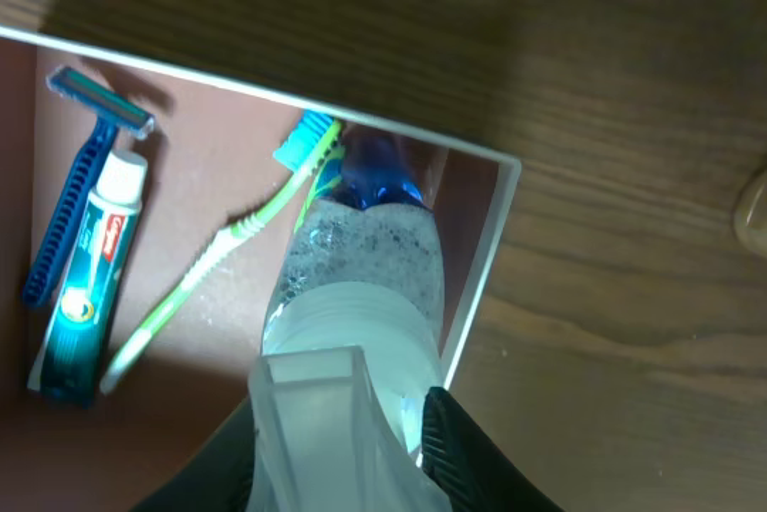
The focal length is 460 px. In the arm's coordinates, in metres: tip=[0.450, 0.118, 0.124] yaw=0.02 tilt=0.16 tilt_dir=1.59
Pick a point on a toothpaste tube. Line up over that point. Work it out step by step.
Toothpaste tube: at (63, 374)
Where the gripper would land: (352, 253)
Offset right in the image ≈ -0.148 m
Offset up in the image ≈ -0.063 m
Image right, in the arm's axes = (cos(yaw), sin(yaw)) = (cos(0.02), sin(0.02)) = (1.000, 0.020)
Image up, in the arm's axes = (-sin(yaw), cos(yaw)) = (-0.020, 1.000)
Move = offset right × image right + offset up × image up = -0.148 × (1.000, 0.020) + (-0.063) × (-0.020, 1.000) = (-0.147, -0.066) m
Target = tip + move = (0.450, 0.118) + (-0.147, -0.066) = (0.303, 0.052) m
Length of the move = √((-0.147)² + (-0.066)²) = 0.161 m
Lined up before moving (within 0.02 m)? 0.161 ≥ 0.02, so no
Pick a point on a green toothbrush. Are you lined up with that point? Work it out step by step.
Green toothbrush: at (313, 140)
Where the gripper would land: (352, 253)
Offset right in the image ≈ -0.017 m
Offset up in the image ≈ 0.053 m
Image right, in the arm's axes = (cos(yaw), sin(yaw)) = (cos(0.02), sin(0.02)) = (1.000, 0.020)
Image up, in the arm's axes = (-sin(yaw), cos(yaw)) = (-0.020, 1.000)
Move = offset right × image right + offset up × image up = -0.017 × (1.000, 0.020) + 0.053 × (-0.020, 1.000) = (-0.018, 0.053) m
Target = tip + move = (0.450, 0.118) + (-0.018, 0.053) = (0.432, 0.171) m
Length of the move = √((-0.018)² + 0.053²) = 0.056 m
Lined up (within 0.02 m)? 0.056 ≥ 0.02, so no
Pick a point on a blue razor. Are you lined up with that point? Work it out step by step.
Blue razor: at (120, 114)
Where the gripper would land: (352, 253)
Offset right in the image ≈ -0.096 m
Offset up in the image ≈ 0.064 m
Image right, in the arm's axes = (cos(yaw), sin(yaw)) = (cos(0.02), sin(0.02)) = (1.000, 0.020)
Image up, in the arm's axes = (-sin(yaw), cos(yaw)) = (-0.020, 1.000)
Move = offset right × image right + offset up × image up = -0.096 × (1.000, 0.020) + 0.064 × (-0.020, 1.000) = (-0.097, 0.062) m
Target = tip + move = (0.450, 0.118) + (-0.097, 0.062) = (0.353, 0.180) m
Length of the move = √((-0.097)² + 0.062²) = 0.115 m
Lined up (within 0.02 m)? 0.115 ≥ 0.02, so no
